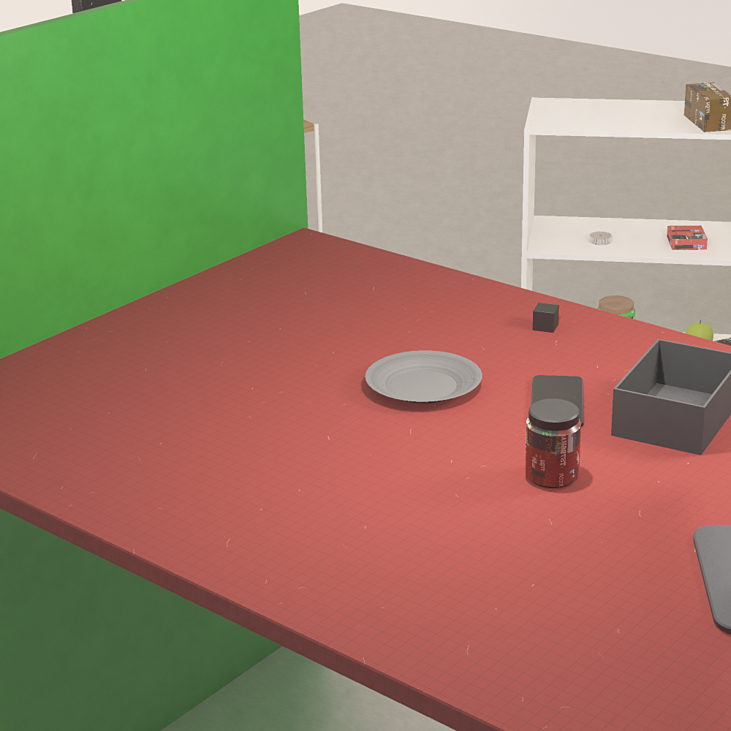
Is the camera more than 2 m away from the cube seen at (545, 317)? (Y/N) Y.
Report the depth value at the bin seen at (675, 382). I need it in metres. 2.28
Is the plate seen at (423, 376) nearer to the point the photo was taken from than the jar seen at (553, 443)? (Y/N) N.
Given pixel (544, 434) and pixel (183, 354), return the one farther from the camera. pixel (183, 354)
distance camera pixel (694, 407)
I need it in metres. 2.08
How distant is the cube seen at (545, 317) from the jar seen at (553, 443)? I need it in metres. 0.49
